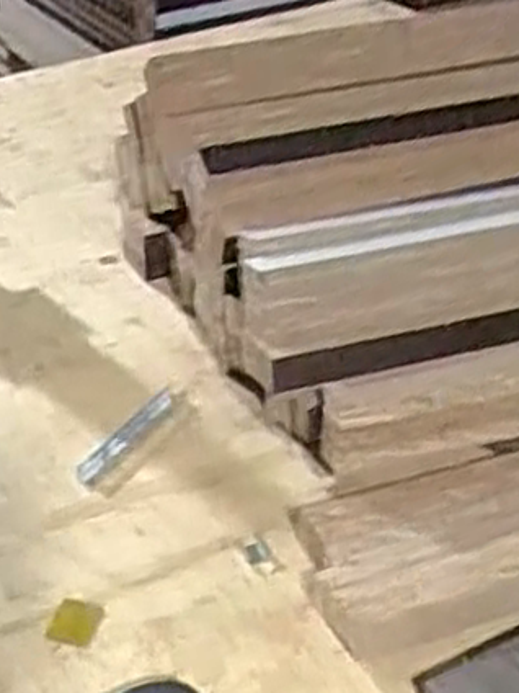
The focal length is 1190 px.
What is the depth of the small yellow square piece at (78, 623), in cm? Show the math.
Opposite edges: (51, 616), (97, 631)
Physical size ≈ 2.2 cm
Size in pixels = sqrt((97 - 51)^2 + (631 - 616)^2) = 48 px
Depth = focal length * physical size / size in pixels = 1190 * 2.2 / 48 = 54.5 cm
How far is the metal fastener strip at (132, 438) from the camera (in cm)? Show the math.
Opposite edges: (78, 481), (175, 395)
Physical size ≈ 7.0 cm
Size in pixels = sqrt((175 - 78)^2 + (481 - 395)^2) = 130 px
Depth = focal length * physical size / size in pixels = 1190 * 7.0 / 130 = 64.1 cm
